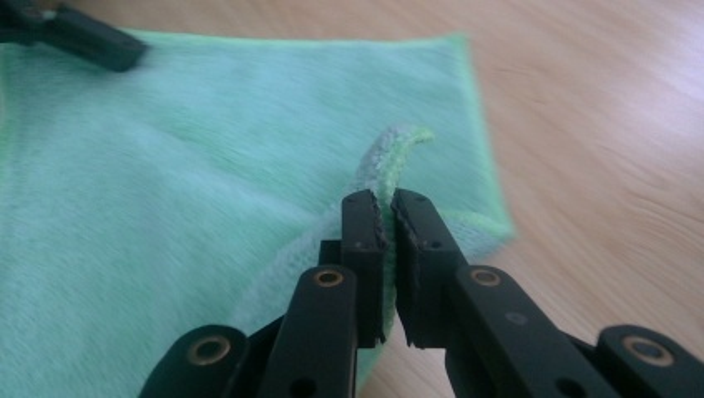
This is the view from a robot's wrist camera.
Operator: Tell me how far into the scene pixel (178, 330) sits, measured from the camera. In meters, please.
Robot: 0.143 metres
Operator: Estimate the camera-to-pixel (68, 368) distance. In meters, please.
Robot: 0.144 metres
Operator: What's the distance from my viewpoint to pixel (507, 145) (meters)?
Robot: 0.186 metres
